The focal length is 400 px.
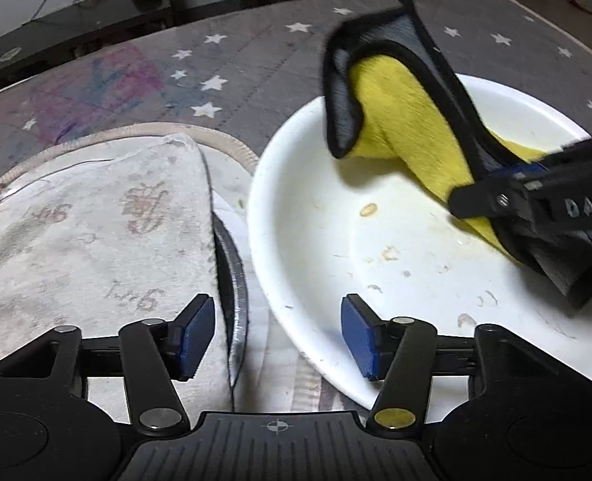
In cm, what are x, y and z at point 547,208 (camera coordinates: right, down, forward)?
(9.7, -1.0, 13.2)

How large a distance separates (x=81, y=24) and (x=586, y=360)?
1.878 m

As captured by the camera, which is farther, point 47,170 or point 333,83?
point 47,170

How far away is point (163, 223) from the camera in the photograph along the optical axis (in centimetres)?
23.5

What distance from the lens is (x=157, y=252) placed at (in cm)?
22.4

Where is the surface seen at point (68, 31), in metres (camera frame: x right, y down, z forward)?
(-0.972, -0.883, 1.337)

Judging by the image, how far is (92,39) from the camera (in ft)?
4.334

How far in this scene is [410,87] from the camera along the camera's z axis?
0.637 ft

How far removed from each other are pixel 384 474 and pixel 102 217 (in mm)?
242

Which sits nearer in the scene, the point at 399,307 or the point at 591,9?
the point at 399,307

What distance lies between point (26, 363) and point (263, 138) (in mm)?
226

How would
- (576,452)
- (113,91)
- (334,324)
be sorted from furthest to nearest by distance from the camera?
1. (113,91)
2. (334,324)
3. (576,452)

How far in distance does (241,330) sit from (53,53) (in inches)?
65.62

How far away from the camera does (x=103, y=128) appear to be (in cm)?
29.6

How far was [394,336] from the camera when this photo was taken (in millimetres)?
108

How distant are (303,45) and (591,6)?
9.437ft

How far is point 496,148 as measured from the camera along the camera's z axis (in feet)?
0.621

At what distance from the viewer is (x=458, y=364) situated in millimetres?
93

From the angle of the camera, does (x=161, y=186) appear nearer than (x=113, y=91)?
Yes

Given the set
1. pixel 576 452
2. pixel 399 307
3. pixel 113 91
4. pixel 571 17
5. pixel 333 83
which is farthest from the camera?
pixel 571 17

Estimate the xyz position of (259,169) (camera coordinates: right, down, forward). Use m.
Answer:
(-0.018, -0.035, 0.196)

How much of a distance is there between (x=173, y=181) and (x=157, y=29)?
1.506 m

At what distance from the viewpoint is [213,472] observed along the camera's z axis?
0.051 metres
